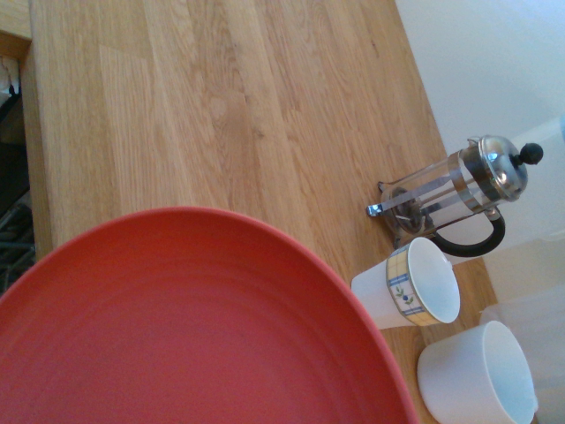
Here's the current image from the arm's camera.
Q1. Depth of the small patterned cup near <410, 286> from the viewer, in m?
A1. 0.443 m.

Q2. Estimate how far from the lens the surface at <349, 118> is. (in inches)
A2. 24.4 in.

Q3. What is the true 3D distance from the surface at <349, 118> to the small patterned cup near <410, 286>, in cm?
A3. 24.6 cm.

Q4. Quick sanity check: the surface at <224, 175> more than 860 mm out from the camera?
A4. No.

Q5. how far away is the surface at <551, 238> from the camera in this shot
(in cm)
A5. 68.3 cm.

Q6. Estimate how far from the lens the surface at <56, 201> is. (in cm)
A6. 34.6 cm.

